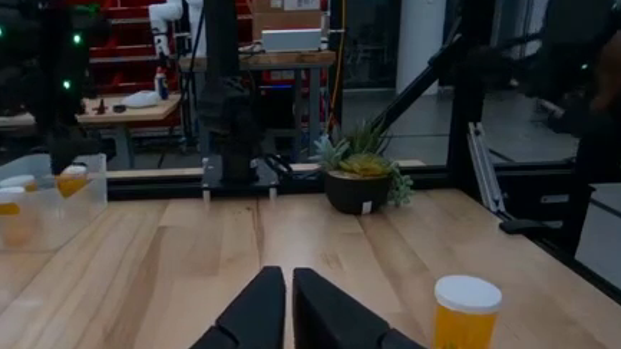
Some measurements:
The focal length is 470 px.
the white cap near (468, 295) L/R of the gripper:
Right.
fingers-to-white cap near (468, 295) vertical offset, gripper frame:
Down: 11.7 cm.
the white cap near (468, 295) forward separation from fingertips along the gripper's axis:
20.0 cm.
